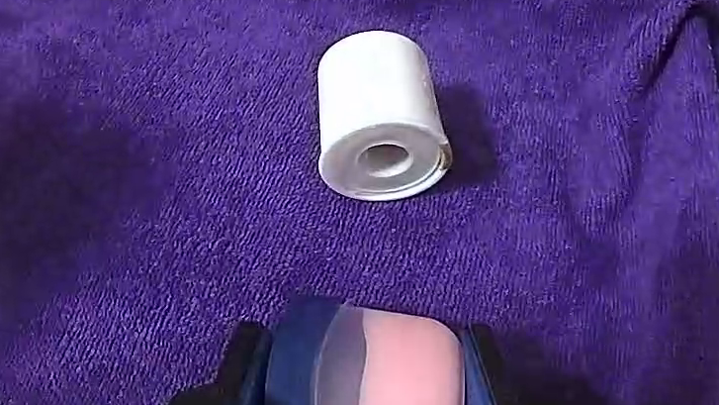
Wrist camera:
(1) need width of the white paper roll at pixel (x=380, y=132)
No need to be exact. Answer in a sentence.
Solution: The white paper roll at pixel (x=380, y=132) has a width of 27 mm.
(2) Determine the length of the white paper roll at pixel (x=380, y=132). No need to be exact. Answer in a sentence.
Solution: The object referred to as the white paper roll at pixel (x=380, y=132) is roughly 40 mm long.
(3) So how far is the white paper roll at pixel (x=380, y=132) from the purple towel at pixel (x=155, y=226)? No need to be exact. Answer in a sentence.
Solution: The Euclidean distance from the white paper roll at pixel (x=380, y=132) to the purple towel at pixel (x=155, y=226) measures 60 mm.
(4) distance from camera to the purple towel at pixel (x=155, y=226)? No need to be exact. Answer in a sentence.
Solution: The purple towel at pixel (x=155, y=226) lies at roughly 143 mm from the camera.
